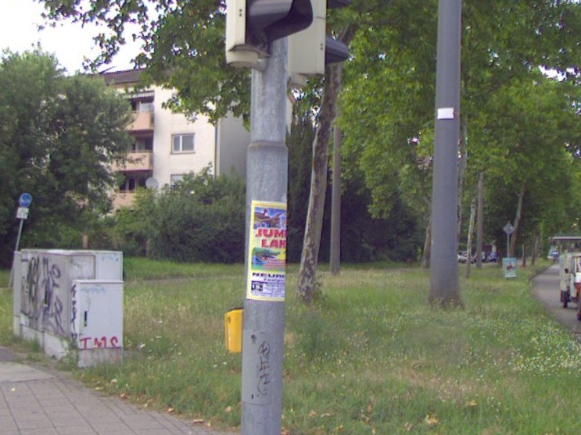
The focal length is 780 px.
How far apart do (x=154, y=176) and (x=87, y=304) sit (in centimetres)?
4559

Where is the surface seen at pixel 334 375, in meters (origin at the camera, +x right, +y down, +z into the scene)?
(0.46, 1.61, 8.25)

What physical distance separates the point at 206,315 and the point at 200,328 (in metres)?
2.35

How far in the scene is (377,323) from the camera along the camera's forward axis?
547 inches

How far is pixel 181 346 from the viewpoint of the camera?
10553 mm

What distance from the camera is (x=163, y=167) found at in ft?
178

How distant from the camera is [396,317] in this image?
46.6 ft

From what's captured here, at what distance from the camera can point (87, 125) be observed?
30.0 metres

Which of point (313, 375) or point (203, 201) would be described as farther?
point (203, 201)

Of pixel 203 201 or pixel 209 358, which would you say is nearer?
pixel 209 358

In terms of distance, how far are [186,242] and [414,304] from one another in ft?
106

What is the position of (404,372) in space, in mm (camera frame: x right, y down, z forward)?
(1181, 1574, 8215)

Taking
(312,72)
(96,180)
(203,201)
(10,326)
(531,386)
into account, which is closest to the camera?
(312,72)

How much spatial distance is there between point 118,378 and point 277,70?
530 centimetres

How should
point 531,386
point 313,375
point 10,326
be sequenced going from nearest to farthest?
1. point 531,386
2. point 313,375
3. point 10,326

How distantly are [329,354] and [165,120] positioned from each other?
46.3 metres

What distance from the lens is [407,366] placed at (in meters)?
8.52

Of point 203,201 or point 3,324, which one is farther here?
point 203,201

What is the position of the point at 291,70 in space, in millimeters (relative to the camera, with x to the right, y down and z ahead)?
(-4, -688, 3836)

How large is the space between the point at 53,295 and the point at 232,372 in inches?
137

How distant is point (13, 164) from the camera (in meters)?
28.1

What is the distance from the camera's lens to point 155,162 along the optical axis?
54588 millimetres

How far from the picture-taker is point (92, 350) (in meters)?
9.45
